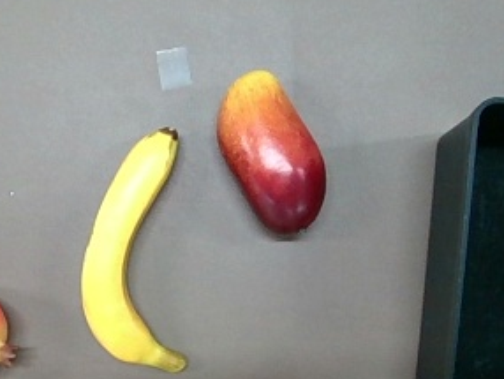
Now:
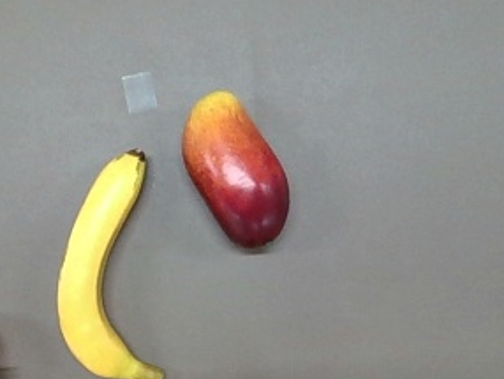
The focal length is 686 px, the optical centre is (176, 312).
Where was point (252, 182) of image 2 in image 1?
[290, 166]
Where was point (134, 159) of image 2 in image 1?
[167, 137]
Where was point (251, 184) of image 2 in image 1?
[288, 168]
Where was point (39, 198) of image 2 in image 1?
[66, 174]
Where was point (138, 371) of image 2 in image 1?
[161, 356]
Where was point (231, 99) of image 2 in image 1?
[270, 79]
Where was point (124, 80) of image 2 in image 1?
[158, 55]
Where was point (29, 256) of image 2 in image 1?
[52, 234]
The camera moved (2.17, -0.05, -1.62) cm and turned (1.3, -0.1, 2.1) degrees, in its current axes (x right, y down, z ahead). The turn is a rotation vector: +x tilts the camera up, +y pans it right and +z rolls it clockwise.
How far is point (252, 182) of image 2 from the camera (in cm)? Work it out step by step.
Same point in image 1: (290, 166)
Lens distortion: small
With the camera's turn undone = (290, 166) rotated by (-1.3, 0.1, -2.1) degrees = (286, 178)
Disparity in x = 286 - 252 = 34 px
Pixels from centre = 286 - 176 = 110 px
Depth = (focal length * move right - pixels from centre * move ahead) / disparity = (686 * 2.17 - 110 * (-1.62)) / 34 = (1488.62 - (-178.2)) / 34 = 1666.82 / 34 = 49.0 cm
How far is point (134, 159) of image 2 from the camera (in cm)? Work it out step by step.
Same point in image 1: (167, 137)
Lens distortion: small
With the camera's turn undone = (167, 137) rotated by (-1.3, 0.1, -2.1) degrees = (162, 154)
Disparity in x = 162 - 134 = 28 px
Pixels from centre = 162 - 176 = -14 px
Depth = (focal length * move right - pixels from centre * move ahead) / disparity = (686 * 2.17 - (-14) * (-1.62)) / 28 = (1488.62 - 22.68) / 28 = 1465.94 / 28 = 52.4 cm
